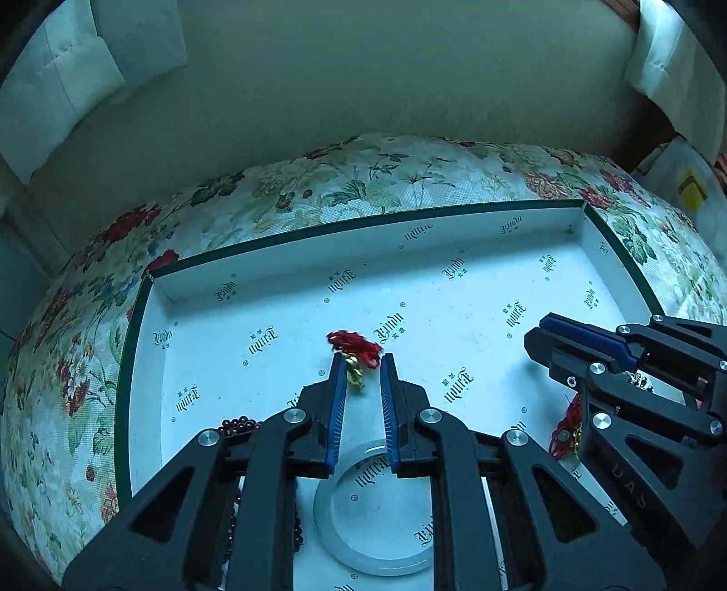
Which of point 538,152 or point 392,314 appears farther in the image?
point 538,152

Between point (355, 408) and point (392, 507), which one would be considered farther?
point (355, 408)

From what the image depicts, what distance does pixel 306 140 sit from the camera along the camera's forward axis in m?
0.335

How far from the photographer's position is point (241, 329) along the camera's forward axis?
0.156 meters

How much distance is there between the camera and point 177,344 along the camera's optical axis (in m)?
0.151

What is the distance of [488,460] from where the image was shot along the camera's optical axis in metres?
0.064

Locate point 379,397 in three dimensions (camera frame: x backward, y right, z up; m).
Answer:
(-0.132, 0.008, -0.051)

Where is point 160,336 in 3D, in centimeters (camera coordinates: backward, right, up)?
(-14.7, -13.2, -2.8)

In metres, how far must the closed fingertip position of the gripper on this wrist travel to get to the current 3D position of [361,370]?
0.007

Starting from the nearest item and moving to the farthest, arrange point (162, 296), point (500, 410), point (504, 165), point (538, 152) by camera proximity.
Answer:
point (500, 410), point (162, 296), point (504, 165), point (538, 152)

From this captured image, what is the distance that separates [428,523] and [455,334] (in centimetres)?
10.1

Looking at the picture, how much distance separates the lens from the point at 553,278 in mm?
166

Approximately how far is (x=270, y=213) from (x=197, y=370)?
149 mm

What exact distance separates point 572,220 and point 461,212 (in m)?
0.111

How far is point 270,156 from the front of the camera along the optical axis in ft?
1.097

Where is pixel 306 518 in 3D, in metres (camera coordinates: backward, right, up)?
(-0.097, -0.027, -0.104)

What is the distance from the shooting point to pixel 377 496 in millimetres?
103

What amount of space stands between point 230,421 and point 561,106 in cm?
64.5

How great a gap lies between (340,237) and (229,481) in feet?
0.436

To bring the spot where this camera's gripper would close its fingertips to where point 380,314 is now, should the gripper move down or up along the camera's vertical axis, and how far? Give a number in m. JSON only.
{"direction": "up", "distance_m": 0.023}

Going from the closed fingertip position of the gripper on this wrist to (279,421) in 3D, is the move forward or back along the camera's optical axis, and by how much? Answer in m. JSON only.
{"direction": "back", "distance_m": 0.055}

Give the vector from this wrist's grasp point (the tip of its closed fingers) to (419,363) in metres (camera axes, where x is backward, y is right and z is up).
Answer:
(-0.010, 0.029, -0.001)

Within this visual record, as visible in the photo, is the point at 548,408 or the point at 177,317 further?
the point at 177,317

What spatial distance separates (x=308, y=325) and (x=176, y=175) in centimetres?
32.8

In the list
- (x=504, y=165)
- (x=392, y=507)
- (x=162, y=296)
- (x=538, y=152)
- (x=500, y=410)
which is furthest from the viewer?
(x=538, y=152)

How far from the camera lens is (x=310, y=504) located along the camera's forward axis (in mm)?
101

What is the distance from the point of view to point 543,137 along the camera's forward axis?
0.388 m
